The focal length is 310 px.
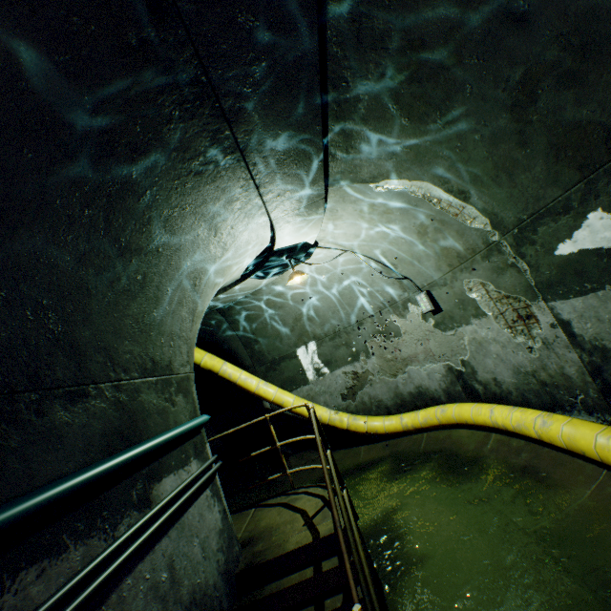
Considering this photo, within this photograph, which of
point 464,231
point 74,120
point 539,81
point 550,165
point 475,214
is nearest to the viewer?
point 74,120

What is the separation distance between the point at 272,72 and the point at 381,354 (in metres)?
6.43

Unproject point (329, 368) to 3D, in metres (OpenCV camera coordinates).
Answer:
(0.66, 1.71, 8.23)

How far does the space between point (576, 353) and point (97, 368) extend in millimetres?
5014

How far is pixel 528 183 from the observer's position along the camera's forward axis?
303cm

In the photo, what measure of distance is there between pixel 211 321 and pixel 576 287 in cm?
688

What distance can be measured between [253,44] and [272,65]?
0.69 ft

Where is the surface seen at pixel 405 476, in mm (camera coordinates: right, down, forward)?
(1906, 3274, 5836)

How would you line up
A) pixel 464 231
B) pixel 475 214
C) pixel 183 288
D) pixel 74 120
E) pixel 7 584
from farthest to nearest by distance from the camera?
1. pixel 464 231
2. pixel 475 214
3. pixel 183 288
4. pixel 74 120
5. pixel 7 584

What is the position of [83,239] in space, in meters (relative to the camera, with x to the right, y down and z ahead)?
(-1.57, -0.47, 2.16)

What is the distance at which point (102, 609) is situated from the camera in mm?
1857

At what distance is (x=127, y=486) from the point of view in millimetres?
2391

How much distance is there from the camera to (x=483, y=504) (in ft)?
14.1

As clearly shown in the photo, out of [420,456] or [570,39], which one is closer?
[570,39]

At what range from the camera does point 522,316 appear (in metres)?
4.22

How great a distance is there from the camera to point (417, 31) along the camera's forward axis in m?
2.21

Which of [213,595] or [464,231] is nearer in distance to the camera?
[213,595]

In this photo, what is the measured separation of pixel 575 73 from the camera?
6.90 ft

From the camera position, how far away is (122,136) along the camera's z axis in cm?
207

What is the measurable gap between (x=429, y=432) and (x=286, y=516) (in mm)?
3841

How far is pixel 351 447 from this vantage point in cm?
771

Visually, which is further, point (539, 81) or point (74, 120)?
point (539, 81)

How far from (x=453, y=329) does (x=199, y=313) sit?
181 inches
